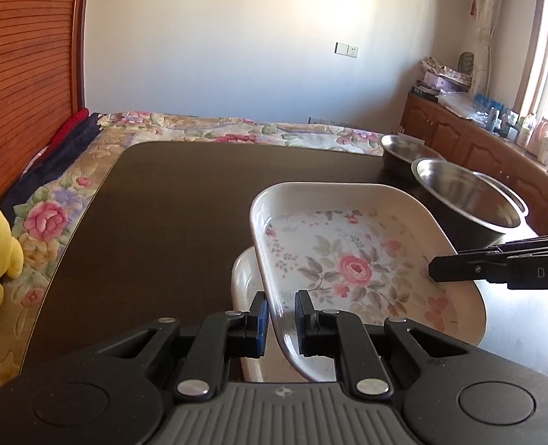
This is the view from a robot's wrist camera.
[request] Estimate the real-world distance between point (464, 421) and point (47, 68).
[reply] 118 centimetres.
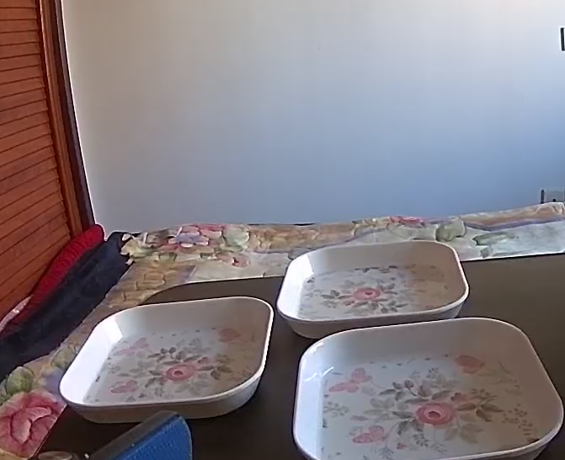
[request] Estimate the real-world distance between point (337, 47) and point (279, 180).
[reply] 53 centimetres.
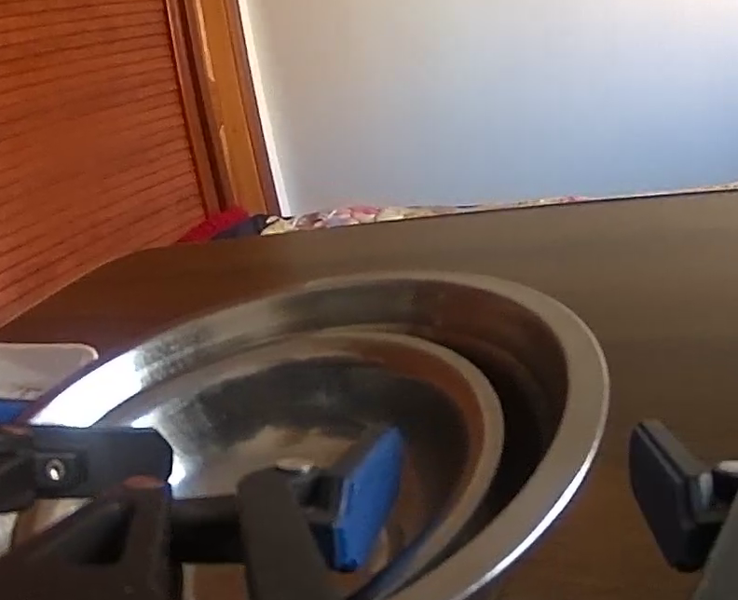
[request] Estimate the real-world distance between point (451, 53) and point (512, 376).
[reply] 214 centimetres.
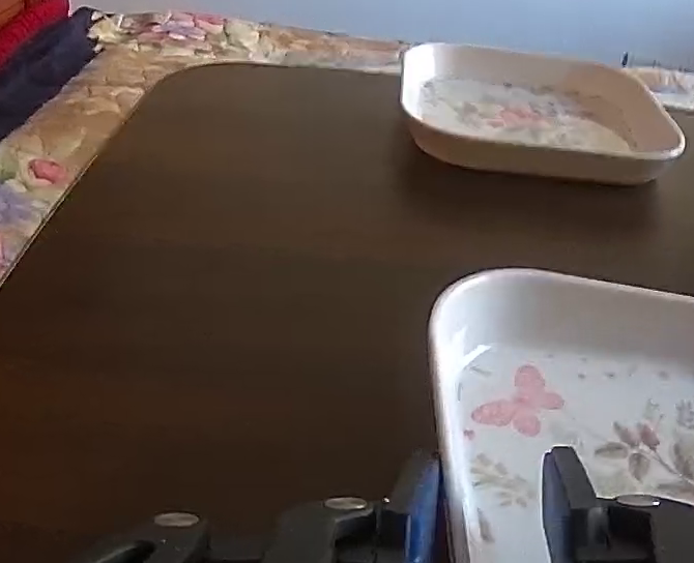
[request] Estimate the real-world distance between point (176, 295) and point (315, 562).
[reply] 20 centimetres.
